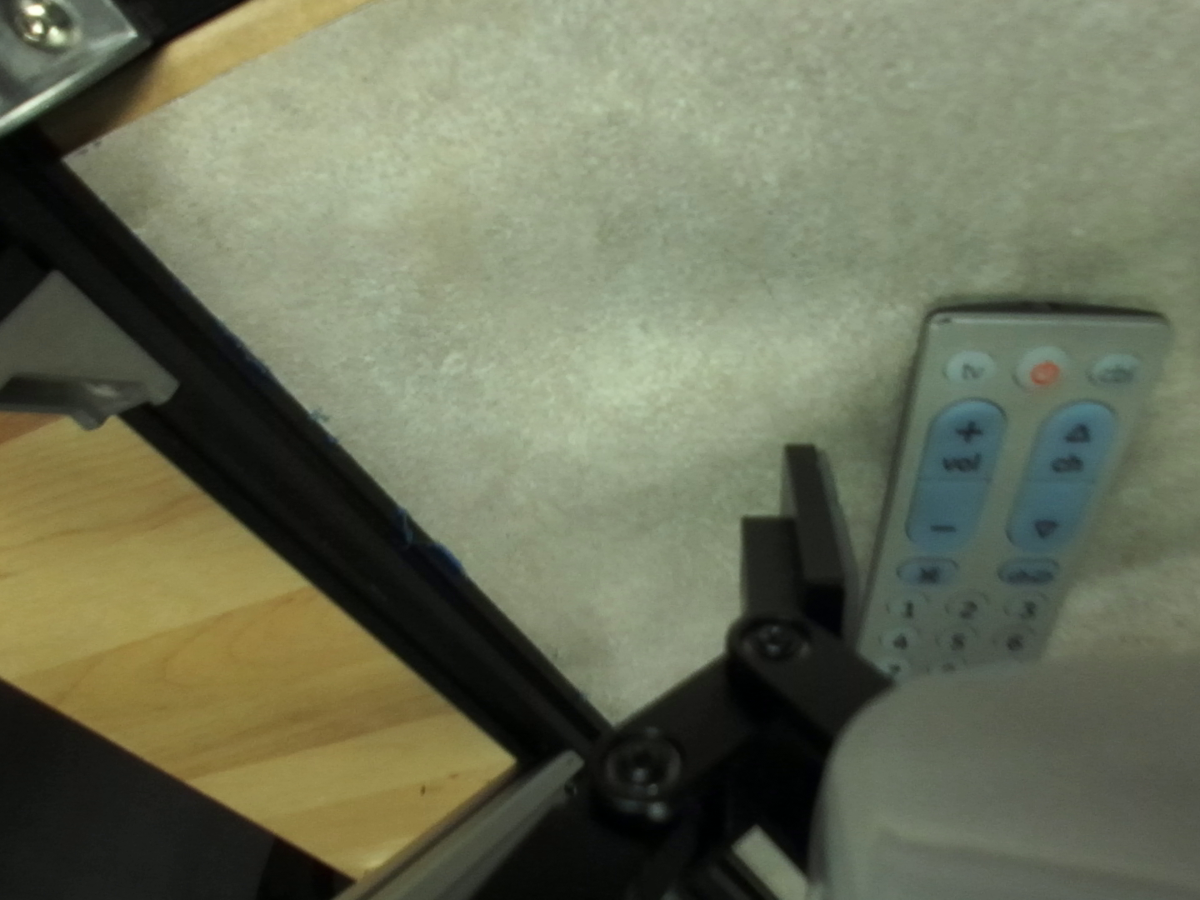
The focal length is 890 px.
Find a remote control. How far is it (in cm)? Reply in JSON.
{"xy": [1035, 373], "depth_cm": 17.5}
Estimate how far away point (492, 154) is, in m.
0.162
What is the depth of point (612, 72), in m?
0.153
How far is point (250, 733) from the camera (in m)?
0.297
